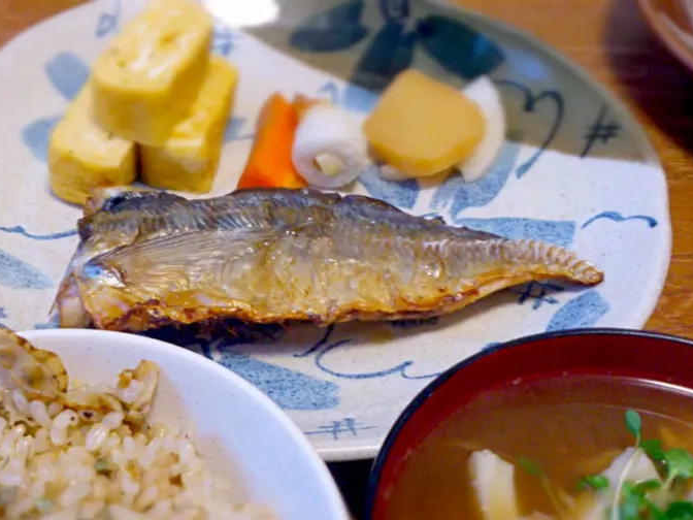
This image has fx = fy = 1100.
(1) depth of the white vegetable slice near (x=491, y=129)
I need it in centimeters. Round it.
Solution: 37 centimeters
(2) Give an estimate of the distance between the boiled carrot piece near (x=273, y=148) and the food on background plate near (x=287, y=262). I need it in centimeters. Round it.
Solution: 7 centimeters
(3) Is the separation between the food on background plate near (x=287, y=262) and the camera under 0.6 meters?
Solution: Yes
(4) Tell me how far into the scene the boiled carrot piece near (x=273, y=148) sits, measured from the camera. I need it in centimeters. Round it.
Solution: 37 centimeters
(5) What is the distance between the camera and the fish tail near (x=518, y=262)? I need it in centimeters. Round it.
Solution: 32 centimeters
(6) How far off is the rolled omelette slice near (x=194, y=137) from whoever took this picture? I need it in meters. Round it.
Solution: 0.36 meters
